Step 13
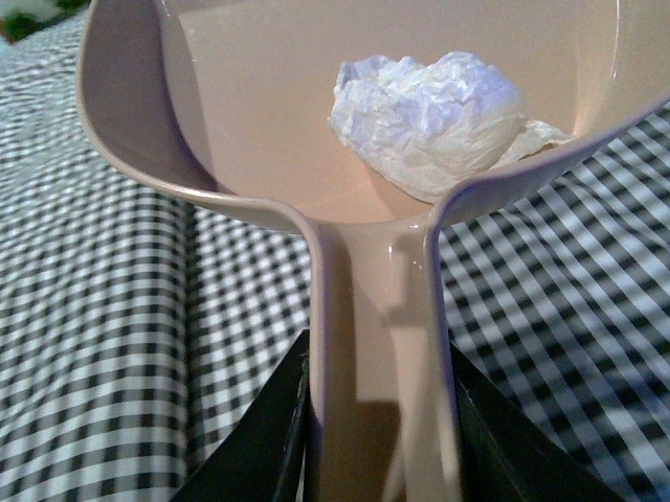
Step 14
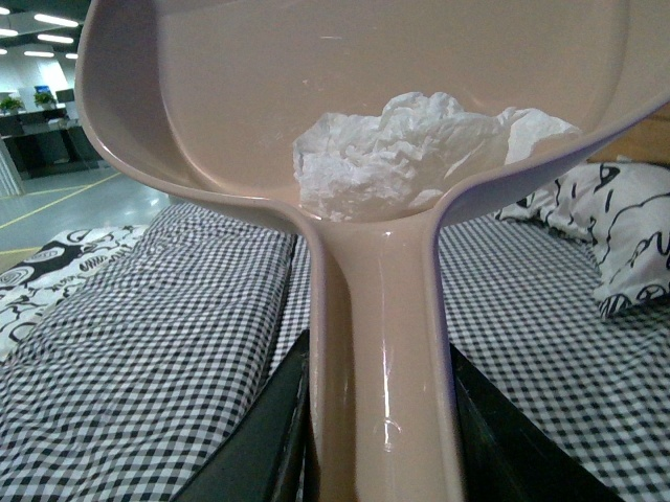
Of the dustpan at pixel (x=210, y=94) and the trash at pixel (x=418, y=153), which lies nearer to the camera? trash
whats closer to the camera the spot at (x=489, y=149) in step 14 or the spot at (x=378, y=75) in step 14 spot at (x=489, y=149) in step 14
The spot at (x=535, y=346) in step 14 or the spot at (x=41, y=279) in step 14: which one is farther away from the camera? spot at (x=41, y=279) in step 14
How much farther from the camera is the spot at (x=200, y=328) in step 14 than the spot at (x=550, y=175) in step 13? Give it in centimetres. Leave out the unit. 65.7
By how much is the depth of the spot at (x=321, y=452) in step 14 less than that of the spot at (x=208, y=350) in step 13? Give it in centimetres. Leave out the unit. 29.9
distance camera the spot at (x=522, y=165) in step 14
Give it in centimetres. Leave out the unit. 9.3
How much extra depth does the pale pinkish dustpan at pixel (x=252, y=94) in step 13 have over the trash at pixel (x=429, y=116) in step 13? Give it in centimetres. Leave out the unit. 6.4
